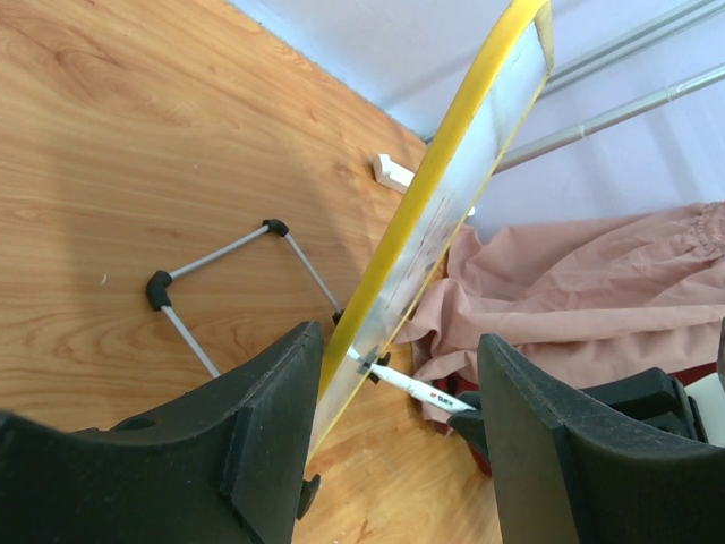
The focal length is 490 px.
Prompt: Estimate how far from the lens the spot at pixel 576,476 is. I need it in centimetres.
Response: About 6.2 centimetres

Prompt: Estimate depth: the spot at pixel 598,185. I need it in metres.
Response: About 0.821 metres

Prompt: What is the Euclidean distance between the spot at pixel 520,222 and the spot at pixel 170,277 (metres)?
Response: About 0.716 metres

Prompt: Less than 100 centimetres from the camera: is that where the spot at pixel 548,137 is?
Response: Yes

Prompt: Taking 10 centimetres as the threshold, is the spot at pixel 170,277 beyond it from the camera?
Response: Yes

